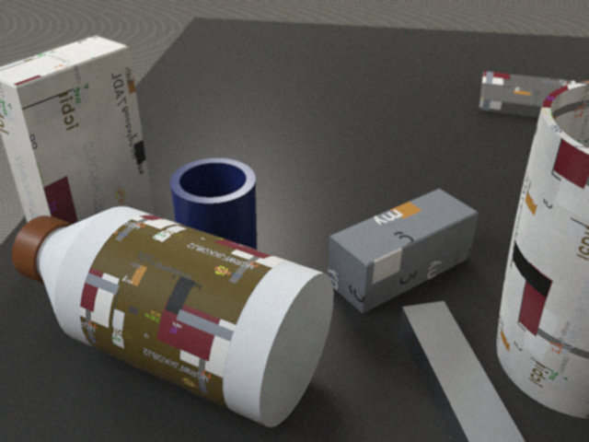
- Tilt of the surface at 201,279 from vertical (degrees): 70 degrees
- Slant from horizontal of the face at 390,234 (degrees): 0 degrees
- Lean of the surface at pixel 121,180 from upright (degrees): 0 degrees
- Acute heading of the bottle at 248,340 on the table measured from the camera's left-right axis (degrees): 28 degrees
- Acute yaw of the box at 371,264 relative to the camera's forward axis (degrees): 55 degrees
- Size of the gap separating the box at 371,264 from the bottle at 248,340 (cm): 3 centimeters
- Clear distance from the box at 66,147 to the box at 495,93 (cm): 27 centimeters
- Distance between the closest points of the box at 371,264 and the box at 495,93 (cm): 17 centimeters
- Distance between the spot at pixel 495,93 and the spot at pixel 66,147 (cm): 33 centimeters
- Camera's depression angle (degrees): 36 degrees
